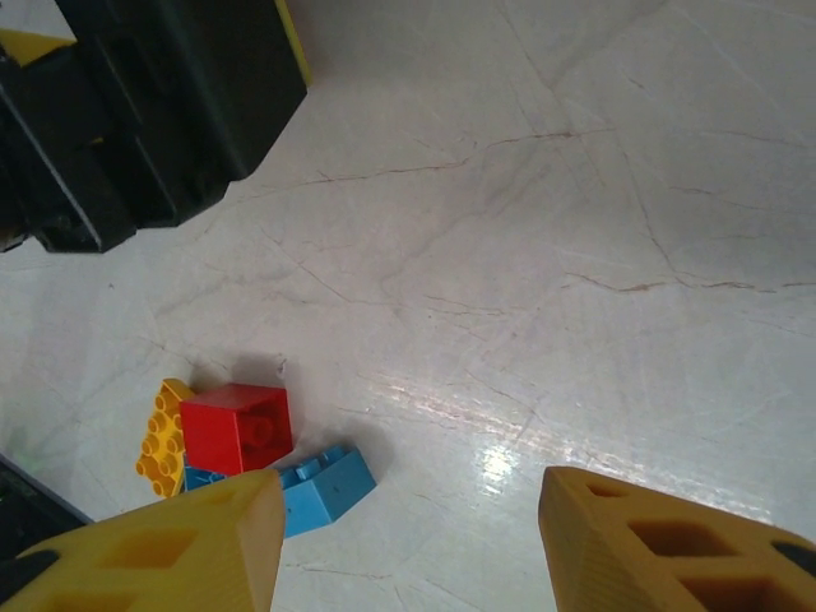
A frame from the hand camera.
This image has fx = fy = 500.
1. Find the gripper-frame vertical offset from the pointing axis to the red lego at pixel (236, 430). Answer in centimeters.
down: 6.9
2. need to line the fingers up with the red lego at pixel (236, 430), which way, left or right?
left
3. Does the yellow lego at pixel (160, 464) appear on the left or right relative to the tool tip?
left
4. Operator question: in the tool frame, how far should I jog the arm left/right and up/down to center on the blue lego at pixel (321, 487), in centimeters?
left: 3.4, down: 7.9
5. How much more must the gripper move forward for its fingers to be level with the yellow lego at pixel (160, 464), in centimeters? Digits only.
12.9
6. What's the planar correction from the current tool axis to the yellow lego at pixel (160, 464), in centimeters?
left: 12.9, down: 11.6
